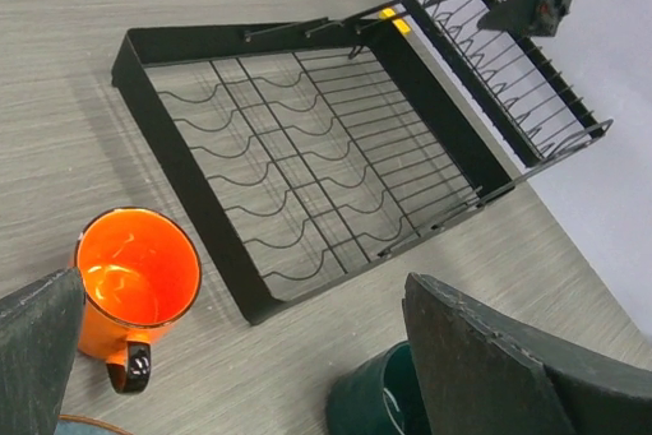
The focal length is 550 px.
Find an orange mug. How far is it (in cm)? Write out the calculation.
Pixel: (137, 258)
Edge pixels: (88, 355), (165, 217)
Size in the image = √((165 - 88)² + (355 - 217)²) = 158 px
Physical size ≈ 11.1 cm
Depth = focal length · physical size / size in the image = 550 · 11.1 / 158 = 38.6 cm
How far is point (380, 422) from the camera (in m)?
0.403
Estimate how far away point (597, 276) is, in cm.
77.5
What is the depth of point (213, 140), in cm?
57.5
